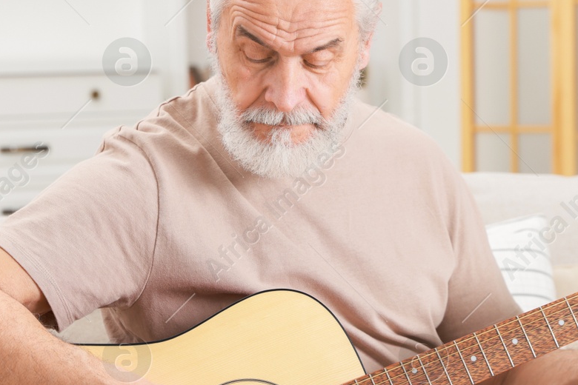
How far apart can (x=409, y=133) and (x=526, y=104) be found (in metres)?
3.32

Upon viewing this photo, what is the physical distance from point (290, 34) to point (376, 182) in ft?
0.91

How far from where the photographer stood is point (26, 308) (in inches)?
49.0

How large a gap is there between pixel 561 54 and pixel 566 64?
0.05 meters

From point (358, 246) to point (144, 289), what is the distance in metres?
0.30

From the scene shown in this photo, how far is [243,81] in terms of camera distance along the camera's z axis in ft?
4.44

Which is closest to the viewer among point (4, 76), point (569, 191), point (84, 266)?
point (84, 266)

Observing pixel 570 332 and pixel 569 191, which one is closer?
pixel 570 332

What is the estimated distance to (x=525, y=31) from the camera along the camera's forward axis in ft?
15.2

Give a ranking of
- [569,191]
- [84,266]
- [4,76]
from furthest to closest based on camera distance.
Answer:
[4,76]
[569,191]
[84,266]

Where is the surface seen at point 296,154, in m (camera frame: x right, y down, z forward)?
(0.01, -0.05, 1.35)

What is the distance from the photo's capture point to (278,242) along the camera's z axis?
1396 mm

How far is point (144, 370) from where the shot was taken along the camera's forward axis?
1260 mm

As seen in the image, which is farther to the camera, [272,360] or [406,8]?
[406,8]

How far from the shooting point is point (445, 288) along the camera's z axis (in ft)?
4.91

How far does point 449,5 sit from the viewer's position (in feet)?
14.3

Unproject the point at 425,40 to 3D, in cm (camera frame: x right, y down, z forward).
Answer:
(57, -63, 432)

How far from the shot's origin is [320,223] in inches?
56.2

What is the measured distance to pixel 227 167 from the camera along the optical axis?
4.63 feet

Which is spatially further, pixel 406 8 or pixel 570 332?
pixel 406 8

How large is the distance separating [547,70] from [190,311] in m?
3.59

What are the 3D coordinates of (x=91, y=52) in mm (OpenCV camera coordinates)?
(-827, -588, 4337)

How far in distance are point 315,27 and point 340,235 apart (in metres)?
0.29
